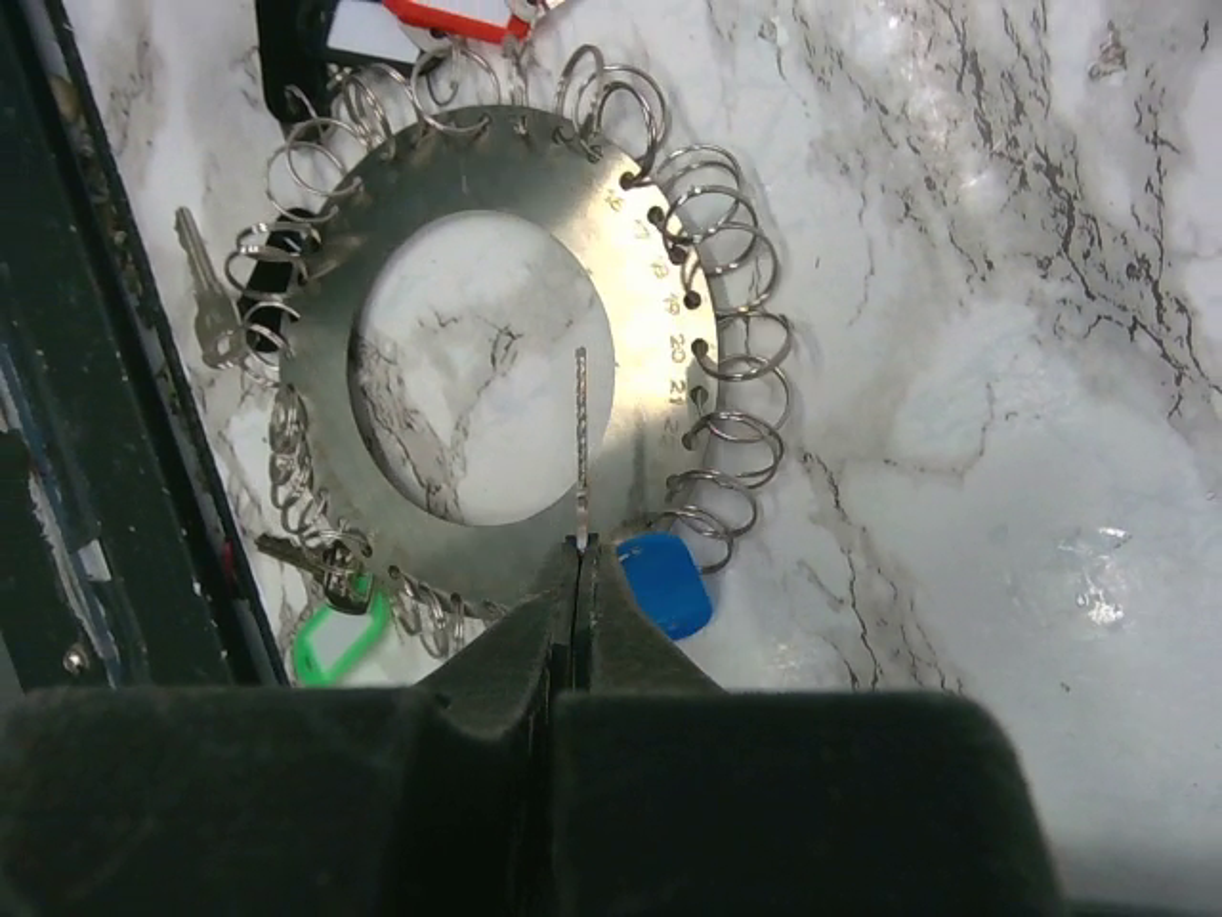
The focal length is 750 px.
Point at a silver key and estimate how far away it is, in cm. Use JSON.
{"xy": [218, 325], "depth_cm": 24.6}
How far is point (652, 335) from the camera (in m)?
0.191
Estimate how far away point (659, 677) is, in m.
0.083
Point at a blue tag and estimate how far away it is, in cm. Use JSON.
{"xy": [663, 574], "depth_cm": 18.1}
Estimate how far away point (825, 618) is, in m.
0.188
